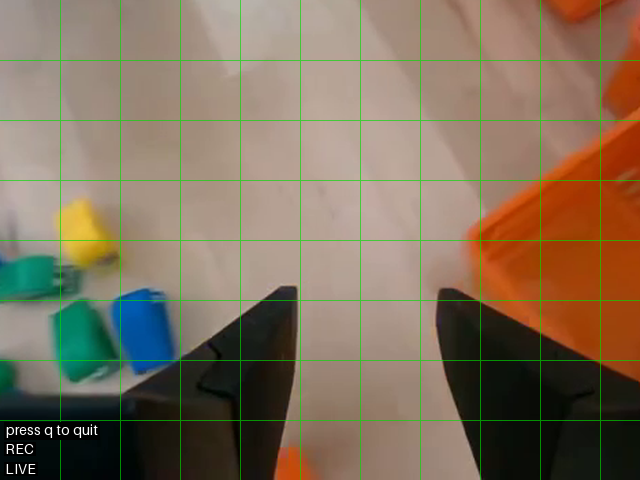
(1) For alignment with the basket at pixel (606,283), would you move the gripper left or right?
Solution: Right
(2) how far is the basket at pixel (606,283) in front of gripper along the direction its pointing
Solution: 4.0 inches
